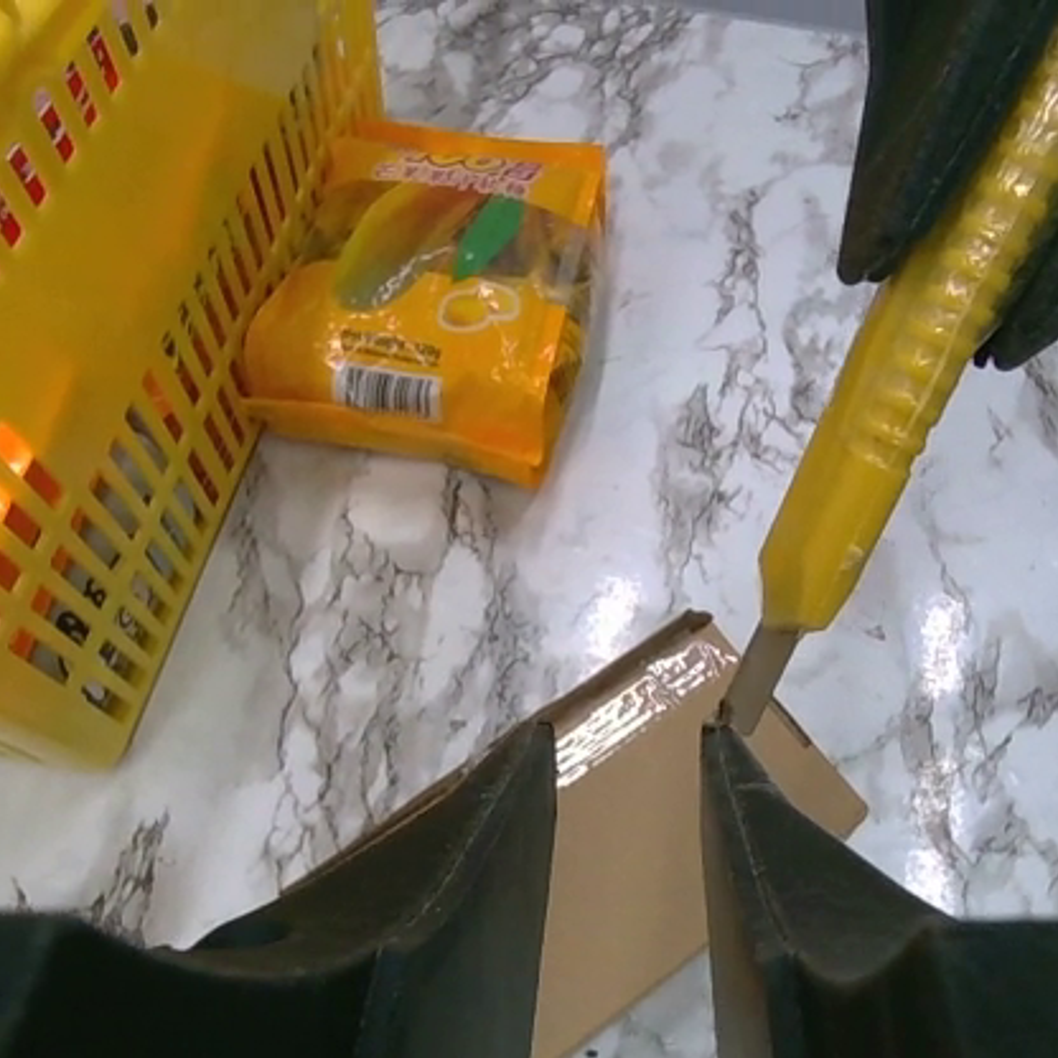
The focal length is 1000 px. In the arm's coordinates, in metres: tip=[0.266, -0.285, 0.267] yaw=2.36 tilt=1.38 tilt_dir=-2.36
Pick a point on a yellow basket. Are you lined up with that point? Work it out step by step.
Yellow basket: at (82, 197)
Going straight down, the gripper lands at: (640, 974)
Error right in the picture: about -0.165 m
Error up in the picture: about 0.195 m
Picture right, in the arm's axes = (cos(yaw), sin(yaw)) = (cos(2.36), sin(2.36)) = (-0.710, 0.704)
Picture up, in the arm's axes = (-sin(yaw), cos(yaw)) = (-0.704, -0.710)
Move = error right * picture right + error up * picture up = -0.165 * (-0.710, 0.704) + 0.195 * (-0.704, -0.710) = (-0.020, -0.255) m
Target = tip + move = (0.266, -0.285) + (-0.020, -0.255) = (0.246, -0.540) m
Distance to move = sqrt((-0.020)^2 + (-0.255)^2) = 0.256 m
Lined up (within 0.02 m)? 0.256 >= 0.02, so no
